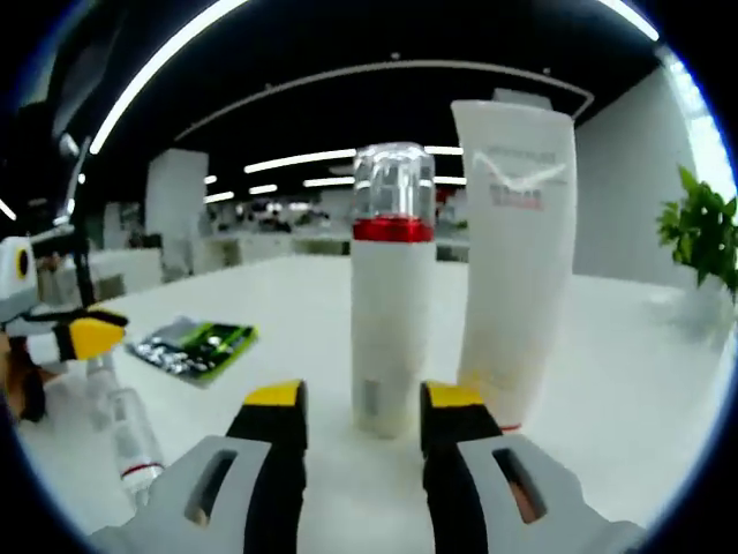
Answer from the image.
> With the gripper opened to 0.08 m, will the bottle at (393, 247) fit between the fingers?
yes
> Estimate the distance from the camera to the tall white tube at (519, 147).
0.072 m
